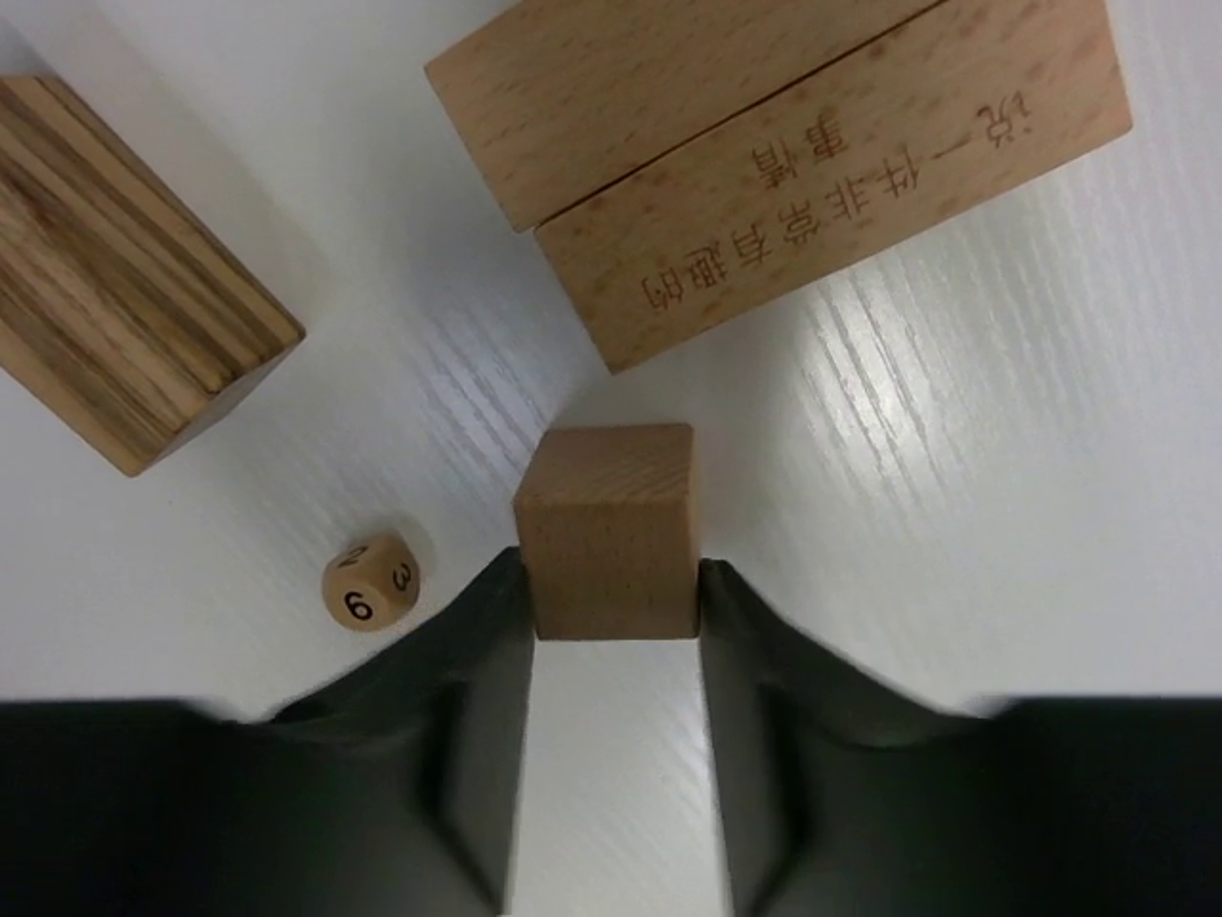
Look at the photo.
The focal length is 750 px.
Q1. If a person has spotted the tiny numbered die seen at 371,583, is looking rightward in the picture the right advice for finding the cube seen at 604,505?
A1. Yes

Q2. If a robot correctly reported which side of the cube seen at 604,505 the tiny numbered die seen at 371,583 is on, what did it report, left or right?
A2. Left

